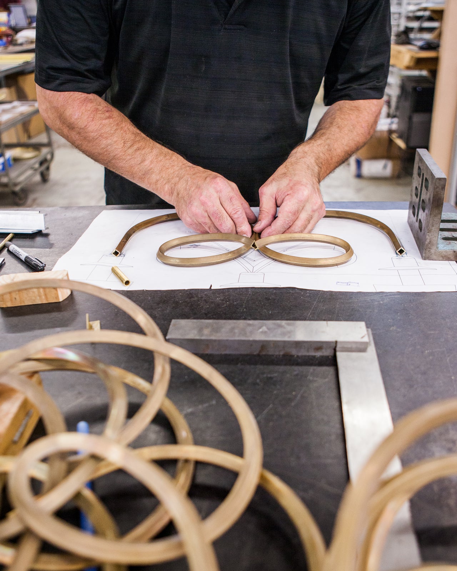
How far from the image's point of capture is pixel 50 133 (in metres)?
3.46

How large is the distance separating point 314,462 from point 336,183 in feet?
9.77

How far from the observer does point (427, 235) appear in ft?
2.60

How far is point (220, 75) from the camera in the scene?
1.01 m

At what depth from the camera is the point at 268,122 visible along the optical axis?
1094mm

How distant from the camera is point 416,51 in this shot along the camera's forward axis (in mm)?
2615

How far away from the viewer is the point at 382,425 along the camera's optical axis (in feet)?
1.52

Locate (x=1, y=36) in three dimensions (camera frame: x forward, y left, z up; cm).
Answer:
(379, 185, 204)

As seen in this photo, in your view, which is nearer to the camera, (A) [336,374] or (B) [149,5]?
(A) [336,374]

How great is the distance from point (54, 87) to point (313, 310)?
0.72 meters

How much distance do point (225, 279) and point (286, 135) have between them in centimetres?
55

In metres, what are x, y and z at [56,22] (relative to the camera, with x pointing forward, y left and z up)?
(0.91, 0.34, 0.52)

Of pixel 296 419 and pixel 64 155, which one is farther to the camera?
pixel 64 155

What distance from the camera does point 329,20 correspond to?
3.40 ft

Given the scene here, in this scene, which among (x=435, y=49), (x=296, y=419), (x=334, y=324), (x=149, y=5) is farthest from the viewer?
(x=435, y=49)

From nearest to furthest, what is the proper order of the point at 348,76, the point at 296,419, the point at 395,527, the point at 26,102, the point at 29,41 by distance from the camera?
the point at 395,527 < the point at 296,419 < the point at 348,76 < the point at 26,102 < the point at 29,41

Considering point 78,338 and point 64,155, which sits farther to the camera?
point 64,155

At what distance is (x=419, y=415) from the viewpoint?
0.31m

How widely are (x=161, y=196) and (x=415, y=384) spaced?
634 millimetres

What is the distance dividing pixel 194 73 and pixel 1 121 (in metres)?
1.97

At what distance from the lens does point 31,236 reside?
3.10ft

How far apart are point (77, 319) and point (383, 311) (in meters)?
0.44

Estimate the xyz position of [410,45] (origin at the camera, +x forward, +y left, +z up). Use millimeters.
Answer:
(2852, -1123, 1479)
